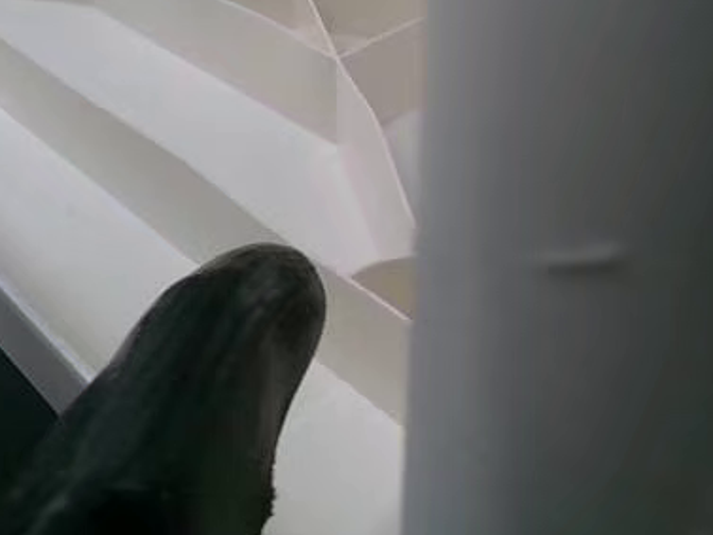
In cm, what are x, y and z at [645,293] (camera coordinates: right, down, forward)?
(2.7, 0.2, 6.9)

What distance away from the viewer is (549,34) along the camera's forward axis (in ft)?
0.226

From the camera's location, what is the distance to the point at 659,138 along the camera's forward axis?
63mm

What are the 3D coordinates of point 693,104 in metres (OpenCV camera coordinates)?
(0.028, -0.013, 0.060)

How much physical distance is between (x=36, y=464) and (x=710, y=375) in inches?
2.28

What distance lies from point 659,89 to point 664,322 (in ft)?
0.070

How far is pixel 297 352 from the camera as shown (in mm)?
85

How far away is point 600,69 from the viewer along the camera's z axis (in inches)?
2.57

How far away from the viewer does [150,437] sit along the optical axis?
64mm

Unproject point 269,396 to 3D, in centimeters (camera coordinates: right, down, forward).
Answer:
(-0.8, 1.2, 7.6)

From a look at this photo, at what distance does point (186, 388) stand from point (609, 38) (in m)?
0.048

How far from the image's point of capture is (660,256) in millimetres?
67

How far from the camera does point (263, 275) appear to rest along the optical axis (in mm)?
82

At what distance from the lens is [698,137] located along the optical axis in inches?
2.40

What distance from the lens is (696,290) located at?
66 mm
